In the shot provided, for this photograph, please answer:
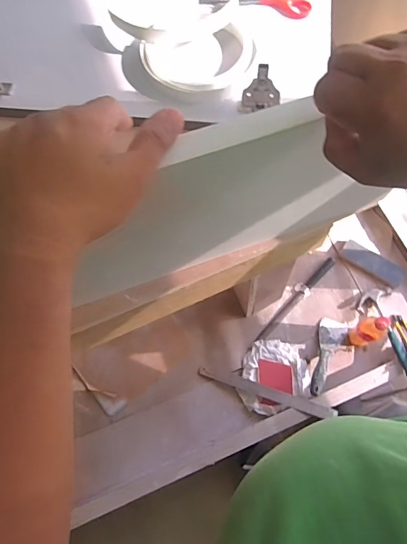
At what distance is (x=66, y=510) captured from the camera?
266mm

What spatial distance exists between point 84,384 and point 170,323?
0.251 m

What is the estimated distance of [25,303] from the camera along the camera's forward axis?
0.238m

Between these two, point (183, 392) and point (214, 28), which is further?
point (183, 392)

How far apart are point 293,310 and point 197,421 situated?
0.366 metres

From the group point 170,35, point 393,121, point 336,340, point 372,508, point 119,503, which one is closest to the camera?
point 393,121

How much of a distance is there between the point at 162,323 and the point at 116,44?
63.9cm

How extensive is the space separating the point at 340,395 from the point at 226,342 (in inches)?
11.82

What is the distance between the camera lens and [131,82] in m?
0.605

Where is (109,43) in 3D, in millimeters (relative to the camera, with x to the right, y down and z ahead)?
(-150, -368, 644)

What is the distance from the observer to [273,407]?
942 mm

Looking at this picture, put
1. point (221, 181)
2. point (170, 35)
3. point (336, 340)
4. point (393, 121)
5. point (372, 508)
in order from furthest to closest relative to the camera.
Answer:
point (336, 340) > point (170, 35) > point (221, 181) > point (372, 508) > point (393, 121)

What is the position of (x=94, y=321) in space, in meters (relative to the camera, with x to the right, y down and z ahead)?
(-0.136, 0.061, 0.510)

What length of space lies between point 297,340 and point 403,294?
0.306 metres

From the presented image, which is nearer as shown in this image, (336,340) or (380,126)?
(380,126)

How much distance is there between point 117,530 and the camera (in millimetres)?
1212

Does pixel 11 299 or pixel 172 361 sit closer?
pixel 11 299

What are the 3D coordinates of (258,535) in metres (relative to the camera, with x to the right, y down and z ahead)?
(0.037, 0.175, 0.269)

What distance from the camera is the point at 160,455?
0.947 m

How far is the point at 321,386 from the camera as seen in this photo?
36.53 inches

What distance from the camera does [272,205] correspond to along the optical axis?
48.7cm

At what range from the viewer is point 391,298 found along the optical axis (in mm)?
1034

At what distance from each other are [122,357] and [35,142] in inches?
32.35
